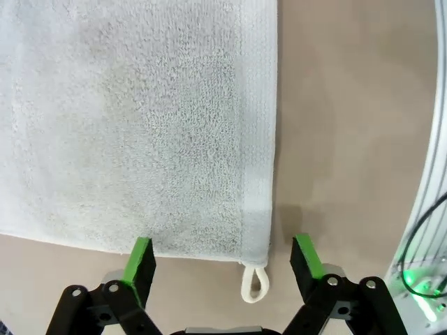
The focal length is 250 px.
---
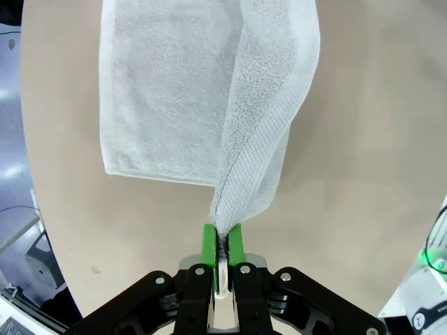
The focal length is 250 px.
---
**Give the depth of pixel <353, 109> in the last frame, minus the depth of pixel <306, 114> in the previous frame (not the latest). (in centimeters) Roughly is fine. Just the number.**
10

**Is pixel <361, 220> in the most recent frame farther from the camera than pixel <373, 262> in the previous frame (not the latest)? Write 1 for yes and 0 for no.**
1

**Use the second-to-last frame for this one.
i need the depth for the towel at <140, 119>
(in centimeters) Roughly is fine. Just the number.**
13

